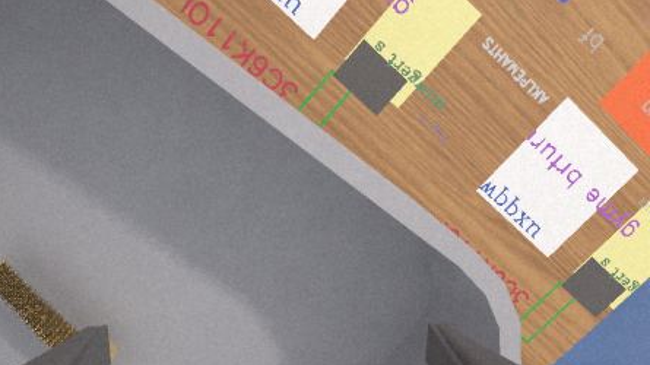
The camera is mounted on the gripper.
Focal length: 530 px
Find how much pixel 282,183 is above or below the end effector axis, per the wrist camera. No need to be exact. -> 0.02 m up.
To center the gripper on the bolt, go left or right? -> Left.
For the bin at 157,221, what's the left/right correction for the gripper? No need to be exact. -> 0.05 m to the left.
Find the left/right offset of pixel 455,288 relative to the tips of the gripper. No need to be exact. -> 0.08 m to the right.
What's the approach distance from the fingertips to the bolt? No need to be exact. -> 0.10 m.
